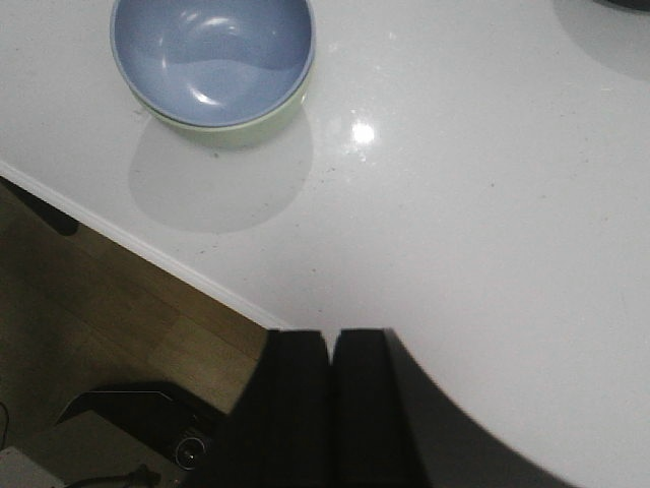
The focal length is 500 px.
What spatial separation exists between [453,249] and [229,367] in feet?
2.72

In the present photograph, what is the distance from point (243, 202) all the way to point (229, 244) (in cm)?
3.4

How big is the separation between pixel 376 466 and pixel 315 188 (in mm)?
305

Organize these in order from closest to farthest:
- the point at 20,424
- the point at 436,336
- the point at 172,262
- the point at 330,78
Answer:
the point at 436,336, the point at 172,262, the point at 330,78, the point at 20,424

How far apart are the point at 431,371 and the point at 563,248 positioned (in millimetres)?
129

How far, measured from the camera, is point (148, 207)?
0.37 metres

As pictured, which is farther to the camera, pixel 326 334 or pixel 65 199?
pixel 65 199

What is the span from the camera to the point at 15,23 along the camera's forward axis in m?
0.44

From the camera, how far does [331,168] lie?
0.38m

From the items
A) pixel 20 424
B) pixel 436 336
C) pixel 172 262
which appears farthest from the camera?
pixel 20 424

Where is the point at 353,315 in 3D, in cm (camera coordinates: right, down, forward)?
(2.2, 5.6, 33.6)

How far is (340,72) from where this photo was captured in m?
0.41

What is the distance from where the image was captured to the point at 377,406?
0.09 metres

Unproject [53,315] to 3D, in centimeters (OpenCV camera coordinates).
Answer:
(-60.0, 18.6, 112.8)

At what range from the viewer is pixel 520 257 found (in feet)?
1.15

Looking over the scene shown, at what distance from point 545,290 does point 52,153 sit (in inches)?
14.76

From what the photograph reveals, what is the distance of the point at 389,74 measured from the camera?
41.1 cm

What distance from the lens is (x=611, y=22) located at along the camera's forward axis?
1.404 feet

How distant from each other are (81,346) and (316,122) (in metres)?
0.94

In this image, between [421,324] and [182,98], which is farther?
[182,98]

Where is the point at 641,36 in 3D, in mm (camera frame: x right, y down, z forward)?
(268, -164, 422)

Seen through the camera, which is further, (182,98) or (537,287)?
(182,98)

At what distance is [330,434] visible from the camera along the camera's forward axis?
0.281 feet
